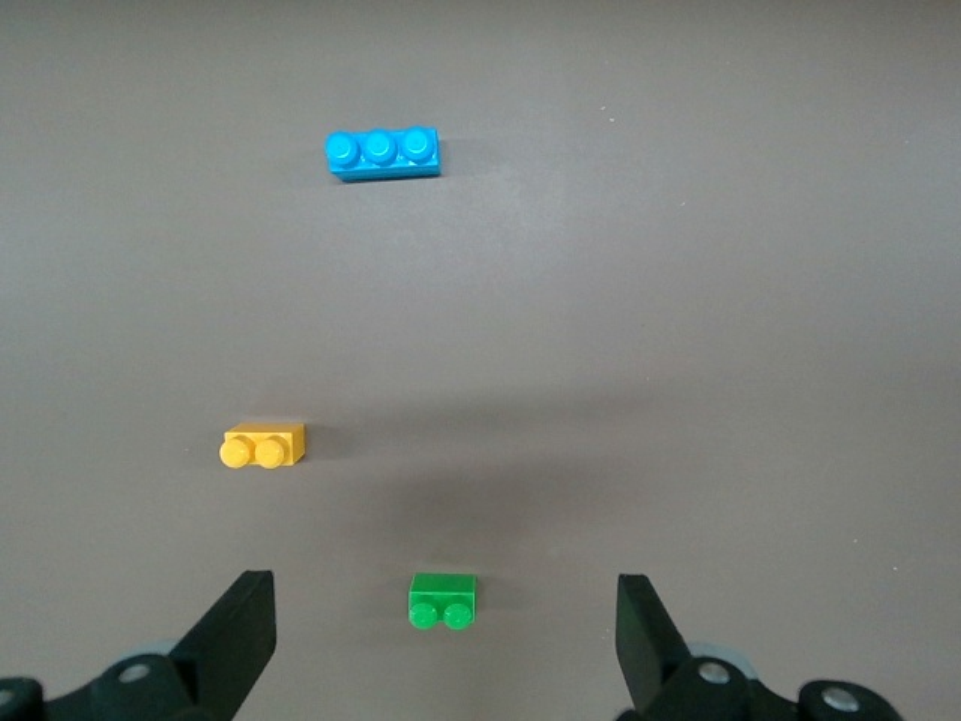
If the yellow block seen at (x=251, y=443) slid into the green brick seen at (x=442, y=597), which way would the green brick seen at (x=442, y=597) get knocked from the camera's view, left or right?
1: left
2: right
2
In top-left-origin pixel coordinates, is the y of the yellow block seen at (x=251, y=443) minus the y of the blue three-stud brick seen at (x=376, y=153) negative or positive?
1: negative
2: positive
2
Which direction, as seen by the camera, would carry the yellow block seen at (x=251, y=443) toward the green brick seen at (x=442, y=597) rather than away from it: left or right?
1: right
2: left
1
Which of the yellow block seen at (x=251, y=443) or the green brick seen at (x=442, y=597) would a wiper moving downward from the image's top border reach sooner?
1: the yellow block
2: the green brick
1
